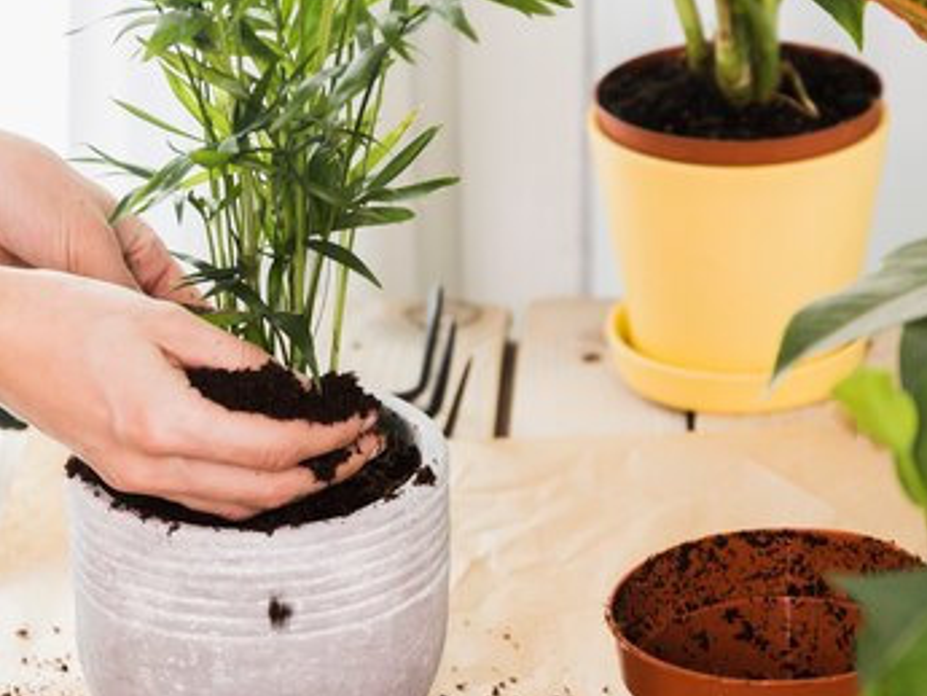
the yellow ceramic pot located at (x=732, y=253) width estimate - 0.16 m
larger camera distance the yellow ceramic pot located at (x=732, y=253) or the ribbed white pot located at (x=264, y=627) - The yellow ceramic pot
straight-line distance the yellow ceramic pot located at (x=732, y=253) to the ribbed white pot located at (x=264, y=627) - 0.48 m
